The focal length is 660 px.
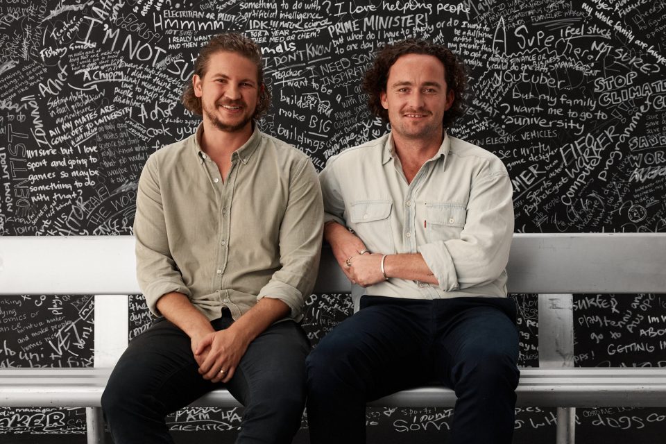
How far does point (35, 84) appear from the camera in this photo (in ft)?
10.8

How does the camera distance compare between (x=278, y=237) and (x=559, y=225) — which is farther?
(x=559, y=225)

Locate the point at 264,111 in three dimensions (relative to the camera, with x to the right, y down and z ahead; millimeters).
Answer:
(-291, -471, 2801)

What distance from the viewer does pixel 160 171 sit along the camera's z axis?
2.42 meters

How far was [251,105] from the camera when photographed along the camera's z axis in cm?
250

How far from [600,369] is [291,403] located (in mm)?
1195

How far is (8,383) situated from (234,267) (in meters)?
0.87

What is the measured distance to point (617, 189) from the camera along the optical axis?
3.25m

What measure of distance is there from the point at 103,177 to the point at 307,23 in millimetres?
1273

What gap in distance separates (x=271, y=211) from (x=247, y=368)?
59 centimetres

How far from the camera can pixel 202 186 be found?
2.43 m

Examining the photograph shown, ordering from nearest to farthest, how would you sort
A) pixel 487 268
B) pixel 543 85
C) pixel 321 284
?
1. pixel 487 268
2. pixel 321 284
3. pixel 543 85

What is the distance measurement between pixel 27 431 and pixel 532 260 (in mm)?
2653

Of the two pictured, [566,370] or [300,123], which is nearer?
[566,370]

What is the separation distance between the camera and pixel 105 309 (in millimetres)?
2699

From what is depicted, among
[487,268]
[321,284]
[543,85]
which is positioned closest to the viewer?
[487,268]

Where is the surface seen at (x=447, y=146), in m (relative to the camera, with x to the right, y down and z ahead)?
(0.45, -0.29, 2.55)

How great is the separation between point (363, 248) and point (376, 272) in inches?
5.1

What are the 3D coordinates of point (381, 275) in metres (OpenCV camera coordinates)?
(0.17, 0.19, 2.38)

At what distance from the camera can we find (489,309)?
91.8 inches

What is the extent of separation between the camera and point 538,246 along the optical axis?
2674 millimetres

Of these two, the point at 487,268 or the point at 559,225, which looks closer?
the point at 487,268

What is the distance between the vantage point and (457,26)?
323cm
